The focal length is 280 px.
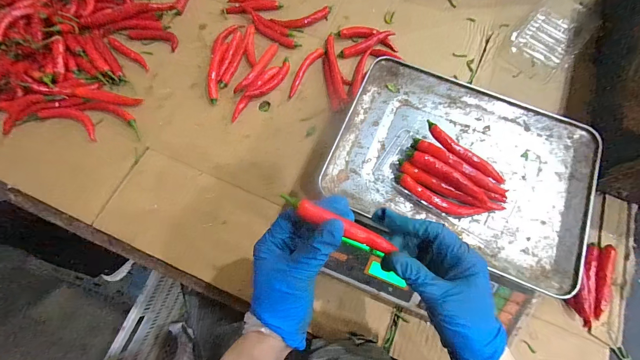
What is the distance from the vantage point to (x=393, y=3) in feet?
1.94

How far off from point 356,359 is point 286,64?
486mm

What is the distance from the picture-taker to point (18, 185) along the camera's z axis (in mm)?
466

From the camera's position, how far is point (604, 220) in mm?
462

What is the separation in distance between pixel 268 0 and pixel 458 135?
461 mm

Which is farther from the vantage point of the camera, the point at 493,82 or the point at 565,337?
the point at 493,82

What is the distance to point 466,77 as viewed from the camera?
0.55m

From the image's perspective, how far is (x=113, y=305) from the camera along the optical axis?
48.25 inches

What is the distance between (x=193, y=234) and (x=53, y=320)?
1.30 m

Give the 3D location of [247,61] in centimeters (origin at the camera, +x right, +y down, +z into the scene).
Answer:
(-13.7, -22.7, 54.4)

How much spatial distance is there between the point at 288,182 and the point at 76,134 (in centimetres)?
37.9

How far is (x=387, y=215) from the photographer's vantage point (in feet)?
0.87

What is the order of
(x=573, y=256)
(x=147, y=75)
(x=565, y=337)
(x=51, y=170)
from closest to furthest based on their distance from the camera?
(x=573, y=256), (x=565, y=337), (x=51, y=170), (x=147, y=75)

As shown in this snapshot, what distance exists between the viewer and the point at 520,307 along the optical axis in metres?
0.38

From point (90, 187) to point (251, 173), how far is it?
0.26m

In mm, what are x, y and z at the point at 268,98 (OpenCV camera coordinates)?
(-96, -150, 526)

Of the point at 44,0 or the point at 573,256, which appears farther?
the point at 44,0

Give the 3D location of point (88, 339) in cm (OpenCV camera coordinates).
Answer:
(-100.9, 69.5, 124.3)

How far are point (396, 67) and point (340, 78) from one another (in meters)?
0.12

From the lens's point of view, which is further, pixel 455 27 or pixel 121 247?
pixel 455 27

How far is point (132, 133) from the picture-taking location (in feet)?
1.63

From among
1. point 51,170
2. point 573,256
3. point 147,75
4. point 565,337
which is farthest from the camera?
point 147,75

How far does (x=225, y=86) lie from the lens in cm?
52.2
